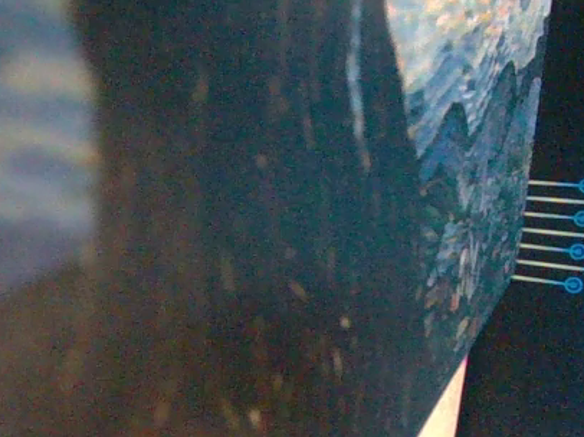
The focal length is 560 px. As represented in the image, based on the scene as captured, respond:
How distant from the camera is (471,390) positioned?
2.117 ft

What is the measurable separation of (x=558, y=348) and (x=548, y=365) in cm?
2.2

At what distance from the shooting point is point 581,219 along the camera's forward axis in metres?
0.63

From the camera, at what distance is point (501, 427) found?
2.050ft

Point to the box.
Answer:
(443, 131)

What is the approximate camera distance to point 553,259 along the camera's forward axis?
2.089ft

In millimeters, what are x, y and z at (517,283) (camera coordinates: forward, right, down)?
(647, 255, 75)

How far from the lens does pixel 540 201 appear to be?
654 millimetres

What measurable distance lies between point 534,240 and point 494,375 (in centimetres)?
16.0

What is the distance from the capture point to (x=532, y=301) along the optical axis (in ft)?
2.09

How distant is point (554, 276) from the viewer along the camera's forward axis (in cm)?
63.2

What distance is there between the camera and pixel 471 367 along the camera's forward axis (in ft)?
2.13

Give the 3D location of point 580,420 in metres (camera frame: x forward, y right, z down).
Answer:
(0.594, 0.305, 0.214)
